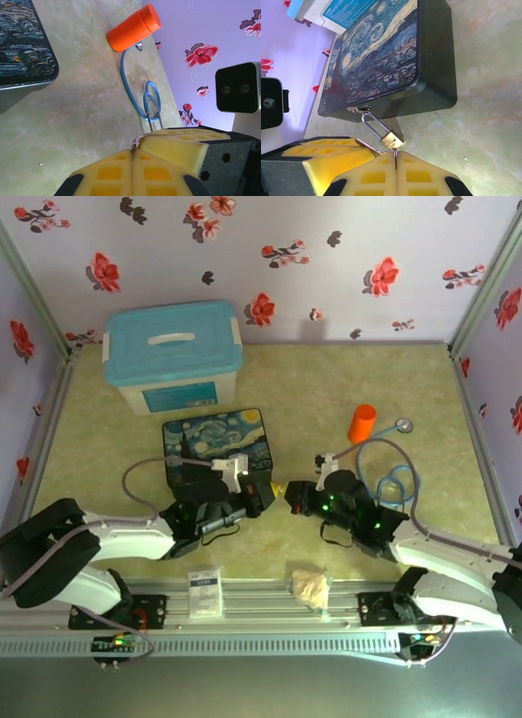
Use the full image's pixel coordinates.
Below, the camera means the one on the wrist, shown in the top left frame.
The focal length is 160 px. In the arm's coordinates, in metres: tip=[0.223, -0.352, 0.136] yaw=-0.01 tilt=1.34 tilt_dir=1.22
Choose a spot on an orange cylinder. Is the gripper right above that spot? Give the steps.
Orange cylinder: pixel (132, 27)
Where the gripper would land: (31, 172)
Gap right in the image ≈ 0.057 m
Gap up in the image ≈ 0.267 m
Image right, in the arm's axes = (cos(yaw), sin(yaw)) = (cos(-0.01), sin(-0.01)) = (1.000, -0.010)
Image up, in the arm's axes = (-sin(yaw), cos(yaw)) = (0.010, 1.000)
Move = gap right · image right + gap up · image up = 0.057 · (1.000, -0.010) + 0.267 · (0.010, 1.000) = (0.060, 0.266) m
Goal = tip + move = (0.223, -0.352) + (0.060, 0.266) = (0.283, -0.086) m
Length of the move = √(0.060² + 0.266²) = 0.273 m
Lined up (within 0.02 m)? 0.273 ≥ 0.02, so no
